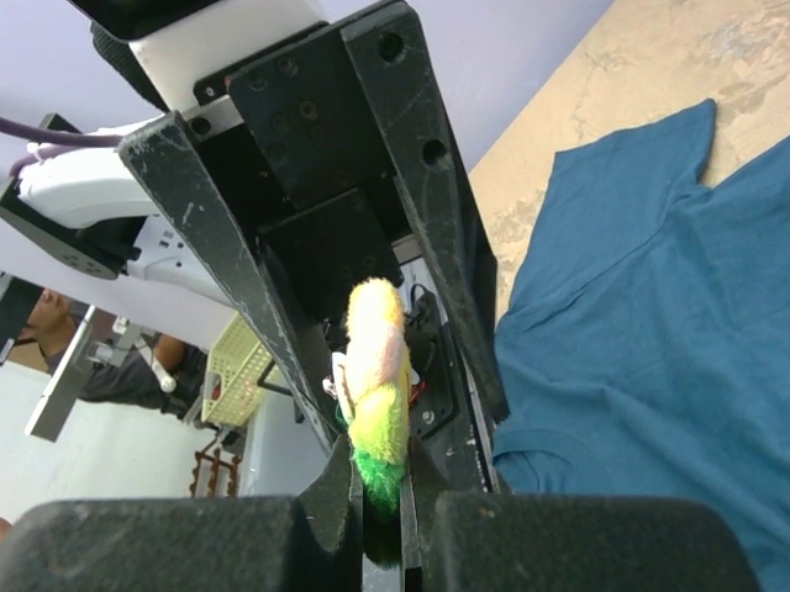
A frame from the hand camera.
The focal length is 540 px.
distance left right from fingers to the cloth at pixel (x=700, y=342)?
Options: left: 20.8 cm | right: 20.8 cm
right: 20.8 cm

After a 7.4 cm push forward along its pointing axis, is the end effector still shy of the cloth at pixel (x=700, y=342)?
Options: Yes | No
Yes

